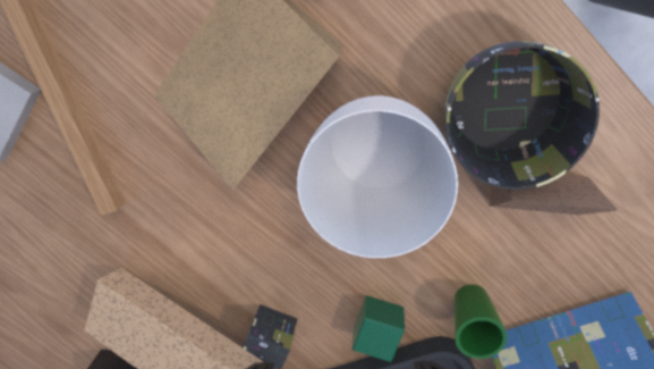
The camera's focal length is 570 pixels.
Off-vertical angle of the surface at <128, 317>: 71 deg
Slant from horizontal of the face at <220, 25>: 28 deg
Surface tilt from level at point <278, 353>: 0 deg
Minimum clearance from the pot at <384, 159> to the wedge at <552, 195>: 0.052 m
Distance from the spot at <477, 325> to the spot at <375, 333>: 0.103 m
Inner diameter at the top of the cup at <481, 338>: 0.039 m
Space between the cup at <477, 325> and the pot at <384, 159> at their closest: 0.109 m
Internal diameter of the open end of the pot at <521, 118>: 0.111 m
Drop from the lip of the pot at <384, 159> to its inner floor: 0.101 m
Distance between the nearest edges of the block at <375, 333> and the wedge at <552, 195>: 0.139 m
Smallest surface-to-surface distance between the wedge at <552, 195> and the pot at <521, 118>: 0.007 m
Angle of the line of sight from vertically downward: 23 deg
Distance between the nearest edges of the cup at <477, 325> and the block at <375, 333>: 0.047 m
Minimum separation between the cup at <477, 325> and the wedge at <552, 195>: 0.086 m
